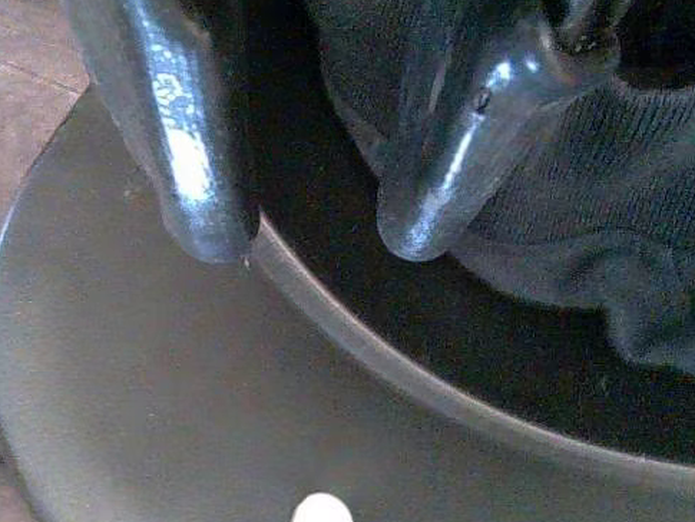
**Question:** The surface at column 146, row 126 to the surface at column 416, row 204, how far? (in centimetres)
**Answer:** Approx. 3.9 centimetres

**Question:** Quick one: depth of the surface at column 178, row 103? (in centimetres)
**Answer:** Approx. 5.7 centimetres

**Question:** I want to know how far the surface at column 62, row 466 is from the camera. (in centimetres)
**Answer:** Approx. 15.8 centimetres

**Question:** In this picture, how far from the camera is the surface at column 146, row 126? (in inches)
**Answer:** Approx. 2.3 inches

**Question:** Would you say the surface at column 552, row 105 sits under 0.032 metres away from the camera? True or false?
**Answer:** False

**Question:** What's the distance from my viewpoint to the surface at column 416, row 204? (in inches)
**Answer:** Approx. 3.2 inches

